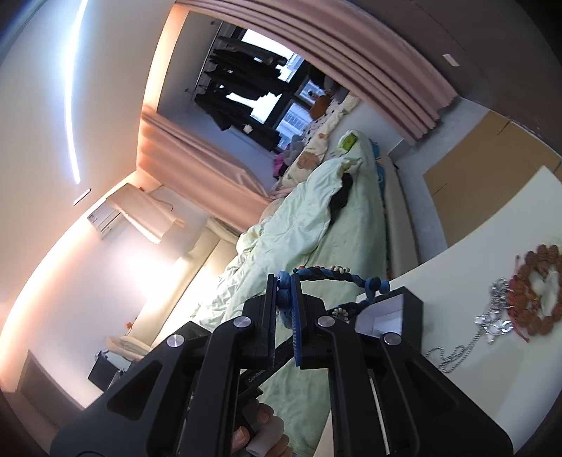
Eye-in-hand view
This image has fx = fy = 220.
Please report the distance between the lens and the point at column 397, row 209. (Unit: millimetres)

885 millimetres

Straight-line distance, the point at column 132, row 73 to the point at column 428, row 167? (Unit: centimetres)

250.1 centimetres

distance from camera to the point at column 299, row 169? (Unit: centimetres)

197.4 centimetres

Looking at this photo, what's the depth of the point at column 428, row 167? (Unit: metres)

1.126 metres

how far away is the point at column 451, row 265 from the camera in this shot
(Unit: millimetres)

249 millimetres

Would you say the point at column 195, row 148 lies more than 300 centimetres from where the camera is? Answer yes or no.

No

